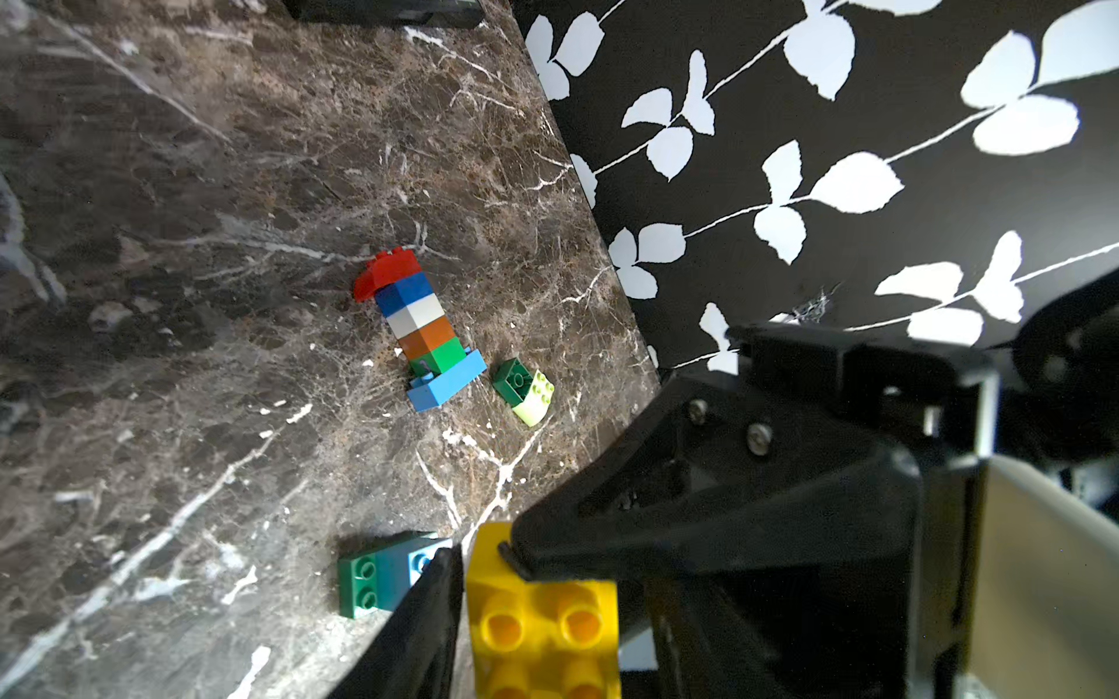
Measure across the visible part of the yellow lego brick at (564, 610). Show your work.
Real span ≈ 3.1 cm
Opposite edges: (468, 610), (616, 610)
Span in pixels = 616 - 468 = 148 px
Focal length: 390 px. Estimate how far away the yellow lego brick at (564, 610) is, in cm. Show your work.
Distance from the camera = focal length × real span / span in pixels = 390 × 3.1 / 148 = 8.2 cm
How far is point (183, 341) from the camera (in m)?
0.224
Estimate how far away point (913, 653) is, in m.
0.084
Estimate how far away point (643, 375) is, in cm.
68.1
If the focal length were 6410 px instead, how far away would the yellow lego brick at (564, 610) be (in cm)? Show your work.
Distance from the camera = focal length × real span / span in pixels = 6410 × 3.1 / 148 = 134.3 cm
